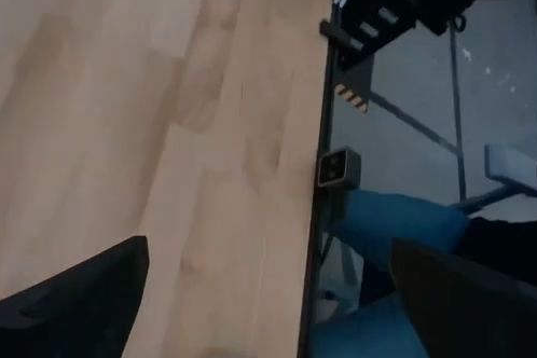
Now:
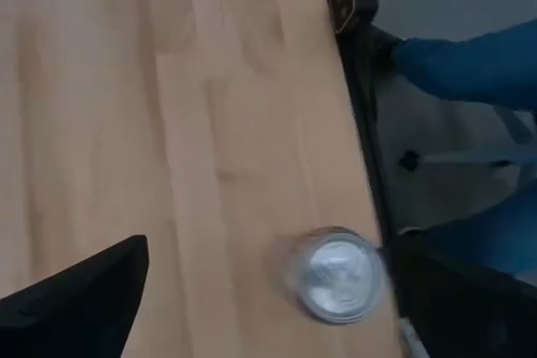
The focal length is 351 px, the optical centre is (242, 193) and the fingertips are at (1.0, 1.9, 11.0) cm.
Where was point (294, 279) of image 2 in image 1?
out of view
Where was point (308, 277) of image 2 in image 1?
out of view
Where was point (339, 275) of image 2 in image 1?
out of view
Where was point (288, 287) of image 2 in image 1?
out of view
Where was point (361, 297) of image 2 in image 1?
out of view
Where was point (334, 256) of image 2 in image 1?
out of view
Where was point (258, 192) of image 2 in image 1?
[209, 294]
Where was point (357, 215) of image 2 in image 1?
[283, 348]
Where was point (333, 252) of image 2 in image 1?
out of view
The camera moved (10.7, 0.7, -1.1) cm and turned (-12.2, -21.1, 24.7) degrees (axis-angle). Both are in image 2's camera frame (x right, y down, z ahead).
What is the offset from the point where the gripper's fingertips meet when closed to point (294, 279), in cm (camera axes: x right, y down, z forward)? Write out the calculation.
Same point in image 1: out of view, so can't triangulate
Depth ≈ 23.2 cm
Right of the camera = (x − centre x) × depth / focal length = (294 − 242) × 23.2 / 351 = 3.4 cm
Down from the camera = (y − centre y) × depth / focal length = (279 − 193) × 23.2 / 351 = 5.7 cm
Offset = (right, down, depth) − fingertips = (3.4, 5.7, 23.2) − (1.0, 1.9, 11.0) = (2.4, 3.8, 12.2) cm
Between the fingers? no
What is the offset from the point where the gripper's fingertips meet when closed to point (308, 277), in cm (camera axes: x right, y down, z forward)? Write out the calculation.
Same point in image 1: out of view, so can't triangulate
Depth ≈ 22.5 cm
Right of the camera = (x − centre x) × depth / focal length = (308 − 242) × 22.5 / 351 = 4.2 cm
Down from the camera = (y − centre y) × depth / focal length = (277 − 193) × 22.5 / 351 = 5.4 cm
Offset = (right, down, depth) − fingertips = (4.2, 5.4, 22.5) − (1.0, 1.9, 11.0) = (3.2, 3.5, 11.5) cm
Between the fingers? no
